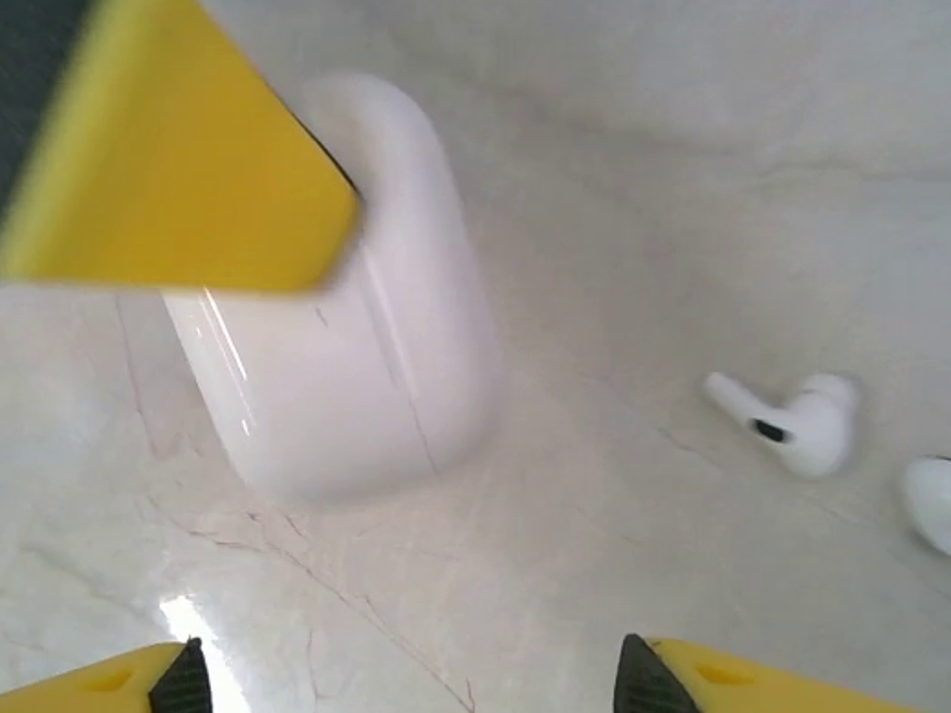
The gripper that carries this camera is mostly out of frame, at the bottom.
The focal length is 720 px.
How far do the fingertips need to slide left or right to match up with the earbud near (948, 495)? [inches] right 4.3 in
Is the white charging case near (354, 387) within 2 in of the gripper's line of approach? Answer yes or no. yes
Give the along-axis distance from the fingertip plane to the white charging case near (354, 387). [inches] approx. 0.8 in
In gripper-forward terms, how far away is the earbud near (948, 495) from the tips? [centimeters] approx. 5.5 cm
